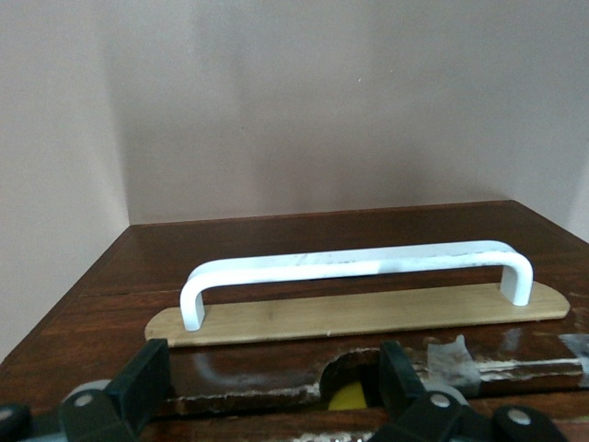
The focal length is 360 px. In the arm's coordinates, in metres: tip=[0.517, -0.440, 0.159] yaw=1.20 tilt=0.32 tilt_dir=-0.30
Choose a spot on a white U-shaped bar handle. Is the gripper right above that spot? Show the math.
White U-shaped bar handle: at (473, 253)
Going straight down, the gripper lands at: (274, 359)
Offset right in the image ≈ 0.095 m
Offset up in the image ≈ 0.043 m
Image right, in the arm's axes = (cos(yaw), sin(yaw)) = (cos(1.20), sin(1.20)) = (0.362, 0.932)
Image up, in the arm's axes = (-sin(yaw), cos(yaw)) = (-0.932, 0.362)
Move = offset right × image right + offset up × image up = 0.095 × (0.362, 0.932) + 0.043 × (-0.932, 0.362) = (-0.006, 0.104) m
Goal = tip + move = (0.517, -0.440) + (-0.006, 0.104) = (0.511, -0.336) m
Length of the move = √((-0.006)² + 0.104²) = 0.104 m
Lined up (within 0.02 m)? 0.104 ≥ 0.02, so no
